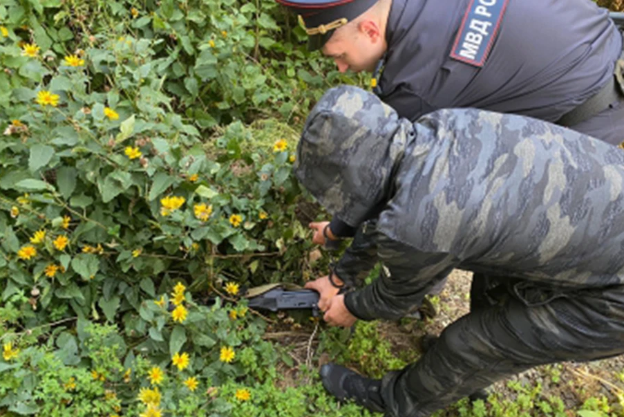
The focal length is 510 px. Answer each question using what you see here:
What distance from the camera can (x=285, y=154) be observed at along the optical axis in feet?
6.93

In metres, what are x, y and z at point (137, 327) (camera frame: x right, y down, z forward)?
(-0.67, 0.46, 1.98)

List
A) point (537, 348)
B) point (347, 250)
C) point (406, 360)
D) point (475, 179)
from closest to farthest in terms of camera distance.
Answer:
point (475, 179) → point (537, 348) → point (347, 250) → point (406, 360)

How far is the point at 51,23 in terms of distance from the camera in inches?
104

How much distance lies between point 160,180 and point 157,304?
462 millimetres

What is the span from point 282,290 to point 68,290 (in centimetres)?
93

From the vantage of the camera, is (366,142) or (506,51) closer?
(366,142)

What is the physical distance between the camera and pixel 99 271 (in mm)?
2185

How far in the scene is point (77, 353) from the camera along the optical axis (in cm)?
202

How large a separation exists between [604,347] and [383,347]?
1.03m

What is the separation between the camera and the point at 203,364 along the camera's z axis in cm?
209

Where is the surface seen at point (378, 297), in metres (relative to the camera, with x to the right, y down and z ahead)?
(0.25, 0.34, 1.91)

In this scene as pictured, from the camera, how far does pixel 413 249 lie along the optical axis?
145 cm

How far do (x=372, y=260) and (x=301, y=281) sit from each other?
612 millimetres

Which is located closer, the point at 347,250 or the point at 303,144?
the point at 303,144

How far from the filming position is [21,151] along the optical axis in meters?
2.09

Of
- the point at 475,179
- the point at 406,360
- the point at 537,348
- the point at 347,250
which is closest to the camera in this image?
the point at 475,179

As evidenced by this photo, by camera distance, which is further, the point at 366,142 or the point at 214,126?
the point at 214,126

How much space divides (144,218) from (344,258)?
86 centimetres

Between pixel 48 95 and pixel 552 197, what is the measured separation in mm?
1654

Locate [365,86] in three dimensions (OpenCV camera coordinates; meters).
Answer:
(0.34, -0.78, 3.23)

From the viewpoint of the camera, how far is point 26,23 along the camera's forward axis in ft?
8.23

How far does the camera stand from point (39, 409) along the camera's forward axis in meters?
1.73
